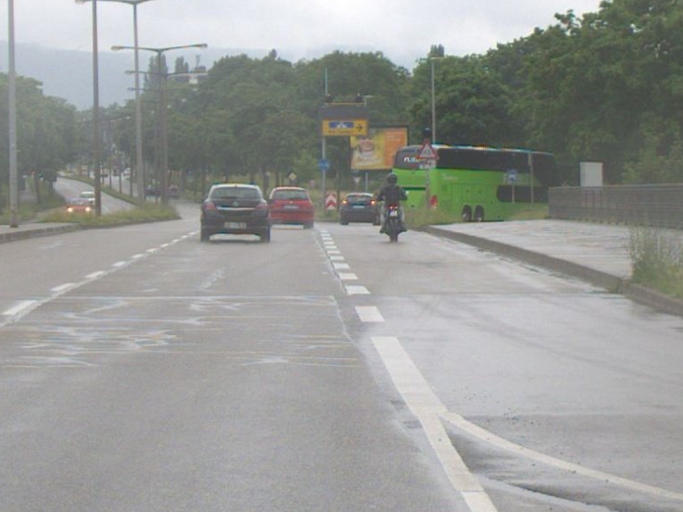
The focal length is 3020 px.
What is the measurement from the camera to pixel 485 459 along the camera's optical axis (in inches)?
620

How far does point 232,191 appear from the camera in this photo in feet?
238

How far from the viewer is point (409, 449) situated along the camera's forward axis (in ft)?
52.9

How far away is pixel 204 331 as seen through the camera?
89.1 feet

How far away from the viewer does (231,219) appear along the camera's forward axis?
237 ft

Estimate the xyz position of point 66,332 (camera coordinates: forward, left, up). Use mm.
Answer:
(26676, 2438, -672)

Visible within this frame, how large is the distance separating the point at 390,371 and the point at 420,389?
72.9 inches

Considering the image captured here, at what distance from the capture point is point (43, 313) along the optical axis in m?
29.7

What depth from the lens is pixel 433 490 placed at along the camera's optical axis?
1422cm

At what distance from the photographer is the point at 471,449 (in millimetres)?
16153

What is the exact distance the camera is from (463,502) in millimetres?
13694

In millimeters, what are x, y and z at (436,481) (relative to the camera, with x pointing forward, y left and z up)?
(14546, -454, -1075)

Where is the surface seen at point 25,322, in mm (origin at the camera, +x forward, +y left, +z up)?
(27991, 2934, -622)
